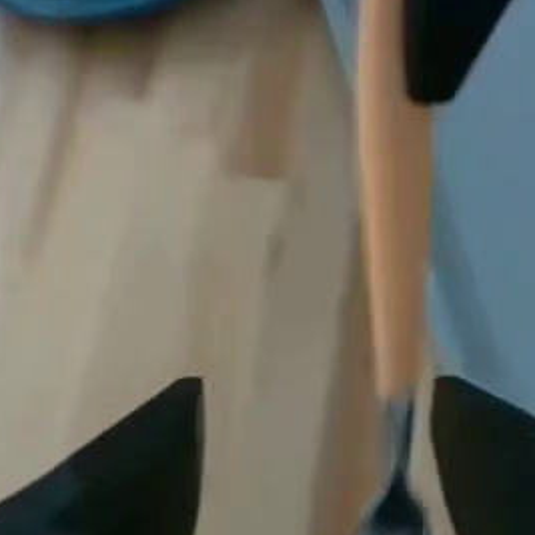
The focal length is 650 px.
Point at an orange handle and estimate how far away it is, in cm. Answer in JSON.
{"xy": [393, 121], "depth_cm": 15.8}
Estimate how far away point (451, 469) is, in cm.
9.8
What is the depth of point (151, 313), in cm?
36.5
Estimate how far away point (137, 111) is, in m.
0.402
